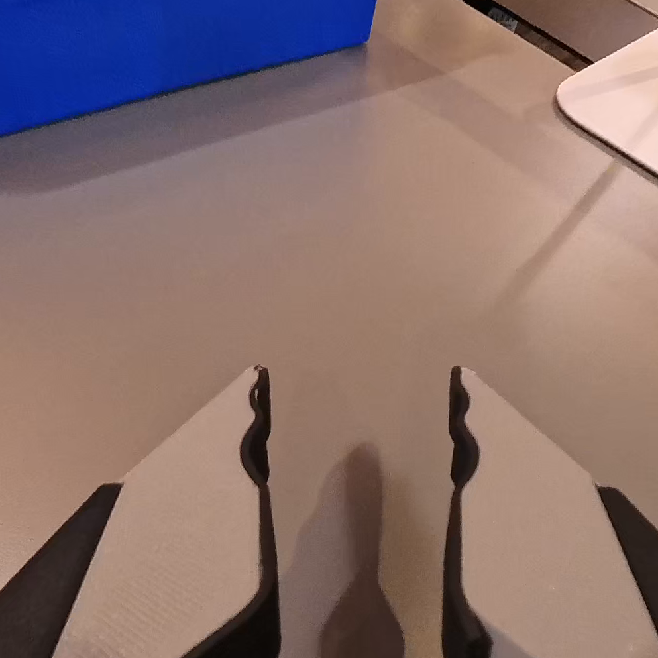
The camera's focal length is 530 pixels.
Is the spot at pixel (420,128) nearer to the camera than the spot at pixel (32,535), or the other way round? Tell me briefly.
That's the spot at pixel (32,535).
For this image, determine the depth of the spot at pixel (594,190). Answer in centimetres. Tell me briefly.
About 28.8 centimeters.
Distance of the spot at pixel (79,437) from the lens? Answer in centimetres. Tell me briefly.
18.7 centimeters, roughly.
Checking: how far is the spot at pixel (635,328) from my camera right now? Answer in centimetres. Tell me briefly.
The spot at pixel (635,328) sits about 23.1 centimeters away.
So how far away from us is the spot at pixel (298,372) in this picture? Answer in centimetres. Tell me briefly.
20.9 centimeters or so.
